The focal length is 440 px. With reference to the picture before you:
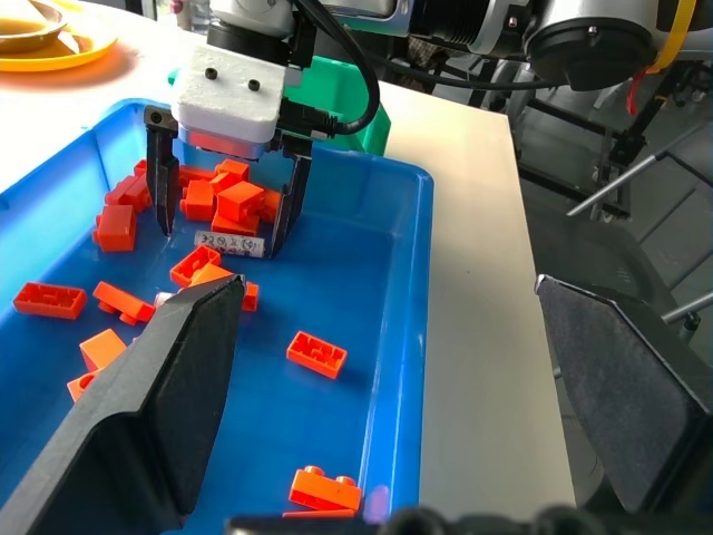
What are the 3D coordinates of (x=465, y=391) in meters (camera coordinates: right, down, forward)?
(0.064, 0.073, 0.262)

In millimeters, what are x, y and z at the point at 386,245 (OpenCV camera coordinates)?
(22, -18, 342)

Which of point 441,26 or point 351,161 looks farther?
point 351,161

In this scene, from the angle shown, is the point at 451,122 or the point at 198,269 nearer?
the point at 198,269

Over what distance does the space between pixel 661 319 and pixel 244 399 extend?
202mm

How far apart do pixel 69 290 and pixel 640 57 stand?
34.3 centimetres

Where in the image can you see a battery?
(228, 242)

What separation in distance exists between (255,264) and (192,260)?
0.139 ft

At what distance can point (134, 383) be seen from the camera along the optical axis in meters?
0.062

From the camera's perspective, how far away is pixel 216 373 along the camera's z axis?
0.272 ft

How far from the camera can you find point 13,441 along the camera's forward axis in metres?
0.195

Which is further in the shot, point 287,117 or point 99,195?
point 99,195

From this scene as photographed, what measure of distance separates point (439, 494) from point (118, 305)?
19.6 cm

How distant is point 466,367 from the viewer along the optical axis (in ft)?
0.900

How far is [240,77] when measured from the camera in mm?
201

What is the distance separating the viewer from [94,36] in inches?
20.16

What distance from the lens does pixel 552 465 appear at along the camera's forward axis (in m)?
0.242

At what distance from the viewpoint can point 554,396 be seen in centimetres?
27.7
